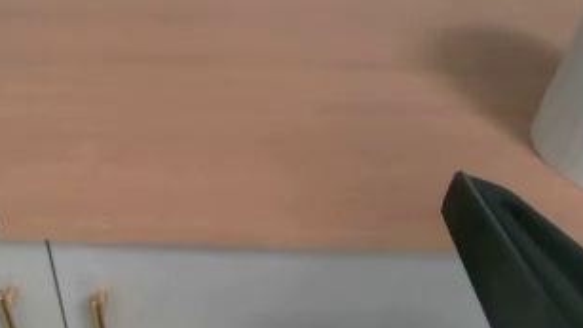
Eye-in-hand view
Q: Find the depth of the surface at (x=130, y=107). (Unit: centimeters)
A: Approximately 56.9 centimeters.
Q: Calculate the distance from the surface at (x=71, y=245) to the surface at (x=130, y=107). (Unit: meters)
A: ~0.161 meters
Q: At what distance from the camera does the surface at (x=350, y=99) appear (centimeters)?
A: That's 61.6 centimeters.
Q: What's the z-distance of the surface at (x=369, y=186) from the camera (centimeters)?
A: 50.8 centimeters or so.
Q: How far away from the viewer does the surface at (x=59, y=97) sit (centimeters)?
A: The depth is 56.9 centimeters.
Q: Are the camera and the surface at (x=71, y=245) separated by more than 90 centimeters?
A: no
